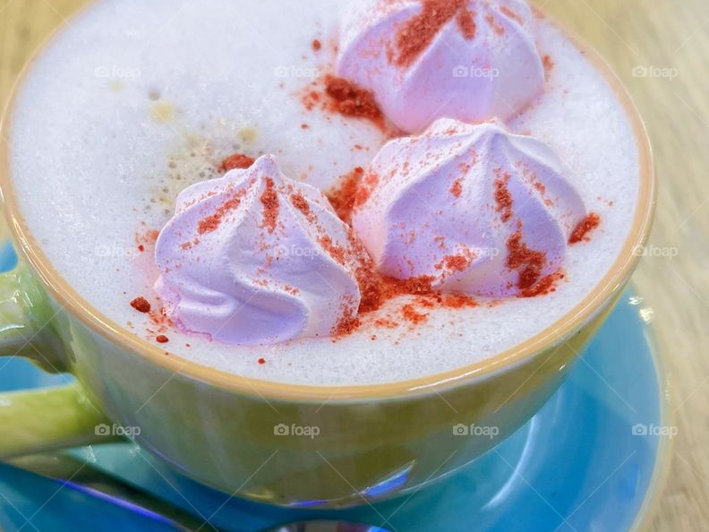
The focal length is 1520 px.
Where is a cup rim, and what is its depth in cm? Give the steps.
Pixel: (369, 389)
Endpoints: (21, 255), (635, 264)
Size in pixels = √((635 − 21)² + (264 − 255)²) = 614 px
Actual size ≈ 10.2 cm
Distance = focal length × actual size / size in pixels = 1520 × 10.2 / 614 = 25.3 cm
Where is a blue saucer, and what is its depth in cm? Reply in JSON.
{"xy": [468, 517], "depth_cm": 29.6}
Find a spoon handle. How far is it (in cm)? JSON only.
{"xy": [115, 492], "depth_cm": 29.7}
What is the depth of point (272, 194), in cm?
26.6
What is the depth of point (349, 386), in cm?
24.5
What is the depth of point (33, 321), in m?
0.273
